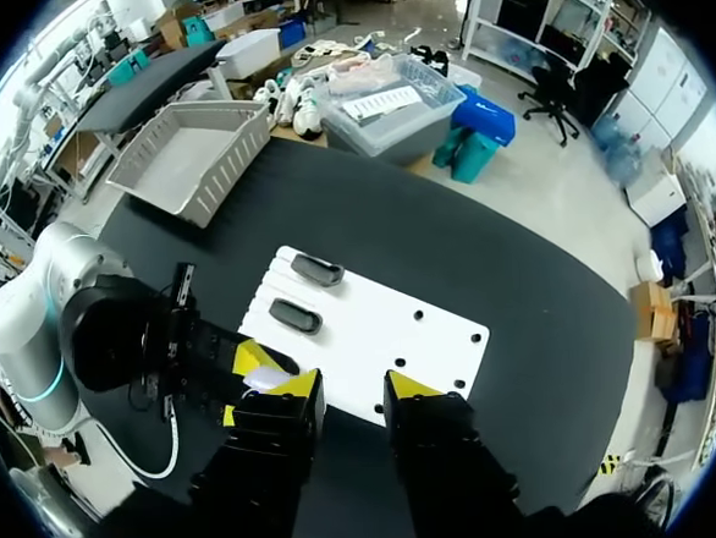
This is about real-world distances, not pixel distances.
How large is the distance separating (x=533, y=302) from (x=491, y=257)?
95mm

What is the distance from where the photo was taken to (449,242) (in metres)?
0.347

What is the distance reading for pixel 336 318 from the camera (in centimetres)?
30.6

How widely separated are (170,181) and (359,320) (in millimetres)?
474

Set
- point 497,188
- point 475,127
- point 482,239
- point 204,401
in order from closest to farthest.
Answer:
1. point 204,401
2. point 482,239
3. point 475,127
4. point 497,188

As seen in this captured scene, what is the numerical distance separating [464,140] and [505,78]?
1.780 metres

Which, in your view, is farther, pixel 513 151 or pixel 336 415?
pixel 513 151

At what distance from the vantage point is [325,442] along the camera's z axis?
263 mm

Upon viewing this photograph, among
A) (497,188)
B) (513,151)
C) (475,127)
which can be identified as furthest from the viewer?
(513,151)

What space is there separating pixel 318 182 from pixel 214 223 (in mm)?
181

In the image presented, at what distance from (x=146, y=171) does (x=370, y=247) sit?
568mm

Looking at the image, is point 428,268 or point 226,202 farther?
point 226,202

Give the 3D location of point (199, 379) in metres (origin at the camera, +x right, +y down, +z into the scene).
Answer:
(-0.109, 0.076, 0.142)

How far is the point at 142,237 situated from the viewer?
366 mm

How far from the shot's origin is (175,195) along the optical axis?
1.299 feet

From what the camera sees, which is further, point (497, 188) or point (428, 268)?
point (497, 188)

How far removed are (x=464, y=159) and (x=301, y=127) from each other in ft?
2.765

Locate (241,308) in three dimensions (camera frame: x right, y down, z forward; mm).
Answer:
(-157, 53, 320)

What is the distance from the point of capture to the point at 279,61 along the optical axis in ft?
3.766

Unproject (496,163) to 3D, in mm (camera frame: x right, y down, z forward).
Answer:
(871, -668, 1355)

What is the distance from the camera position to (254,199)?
0.379 m

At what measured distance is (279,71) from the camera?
3.950 ft

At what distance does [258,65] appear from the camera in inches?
44.08
